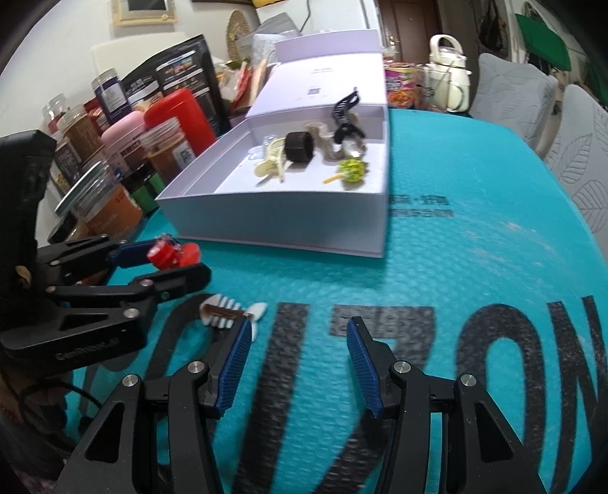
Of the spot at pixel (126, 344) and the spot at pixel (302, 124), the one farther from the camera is the spot at pixel (302, 124).
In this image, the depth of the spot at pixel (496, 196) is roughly 7.1 inches.
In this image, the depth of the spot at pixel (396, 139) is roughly 11.1 inches.
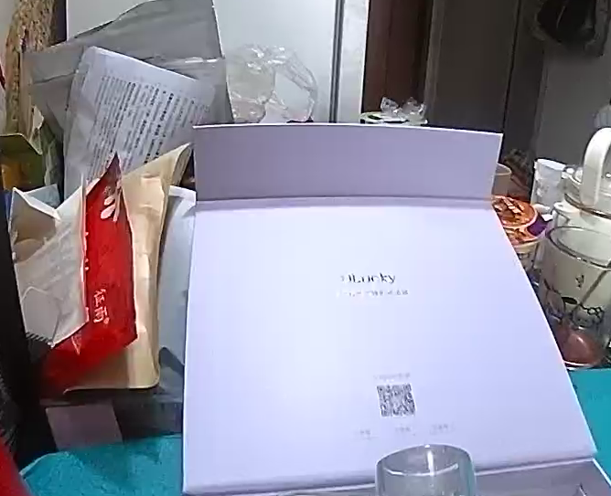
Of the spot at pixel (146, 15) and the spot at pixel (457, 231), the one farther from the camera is the spot at pixel (146, 15).
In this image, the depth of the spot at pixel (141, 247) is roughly 14.0 inches.
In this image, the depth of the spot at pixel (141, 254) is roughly 13.8 inches.
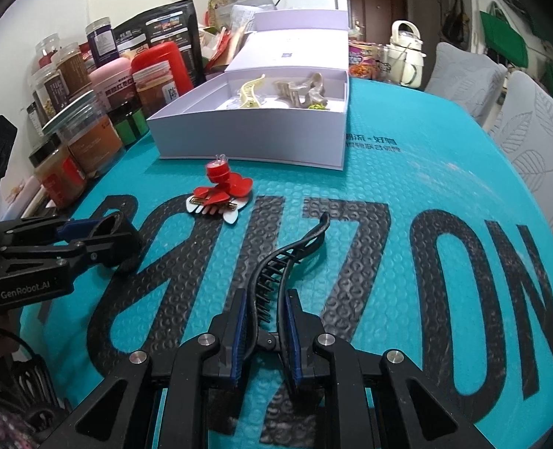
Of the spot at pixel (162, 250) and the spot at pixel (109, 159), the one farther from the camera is the spot at pixel (109, 159).
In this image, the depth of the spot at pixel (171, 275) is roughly 5.8 inches.
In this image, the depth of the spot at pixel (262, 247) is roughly 6.1 inches.
